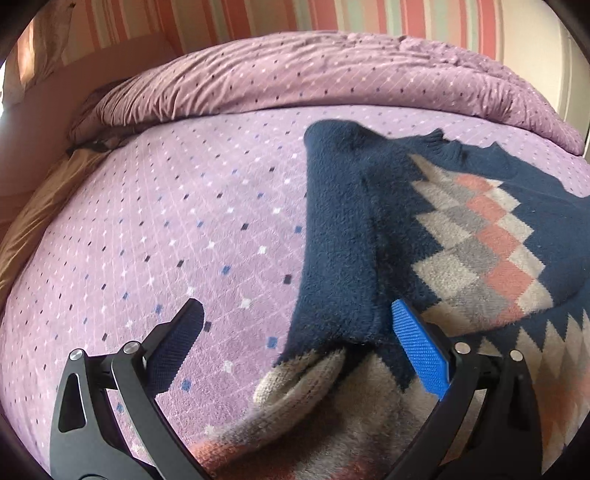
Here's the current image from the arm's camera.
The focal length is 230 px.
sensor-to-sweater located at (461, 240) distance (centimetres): 14.1
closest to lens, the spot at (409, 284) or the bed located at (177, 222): spot at (409, 284)
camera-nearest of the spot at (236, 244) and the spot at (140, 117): spot at (236, 244)
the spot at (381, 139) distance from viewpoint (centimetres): 20.3
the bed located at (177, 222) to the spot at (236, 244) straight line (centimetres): 9.2
